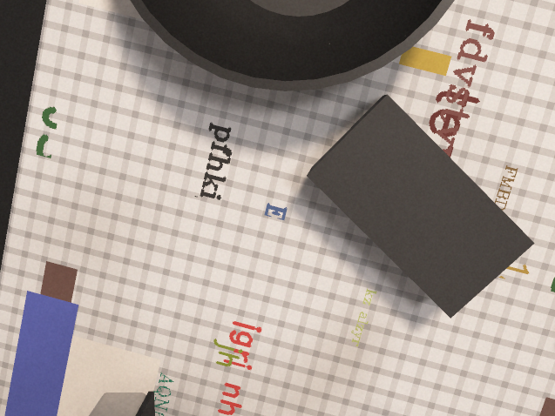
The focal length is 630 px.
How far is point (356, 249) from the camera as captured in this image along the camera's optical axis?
0.784ft

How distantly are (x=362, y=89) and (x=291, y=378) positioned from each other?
11.6 cm

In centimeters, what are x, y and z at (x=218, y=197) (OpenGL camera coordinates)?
(-2.3, 0.4, -24.2)

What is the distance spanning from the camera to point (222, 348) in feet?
0.827

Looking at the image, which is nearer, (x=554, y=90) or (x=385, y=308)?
(x=554, y=90)

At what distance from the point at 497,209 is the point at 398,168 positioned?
34 millimetres

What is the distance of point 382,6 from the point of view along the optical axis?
0.211 m

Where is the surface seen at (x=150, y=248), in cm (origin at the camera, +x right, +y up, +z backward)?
(-5.0, -1.6, -24.9)

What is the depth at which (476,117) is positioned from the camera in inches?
8.89

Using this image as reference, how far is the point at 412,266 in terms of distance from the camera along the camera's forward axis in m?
0.208

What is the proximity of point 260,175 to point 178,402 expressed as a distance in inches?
3.92

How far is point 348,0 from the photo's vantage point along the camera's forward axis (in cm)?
22.0

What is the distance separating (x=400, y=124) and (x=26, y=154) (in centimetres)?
14.4

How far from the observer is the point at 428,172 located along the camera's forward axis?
7.97 inches

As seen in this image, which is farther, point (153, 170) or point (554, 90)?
point (153, 170)

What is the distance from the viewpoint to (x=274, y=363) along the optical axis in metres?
0.250
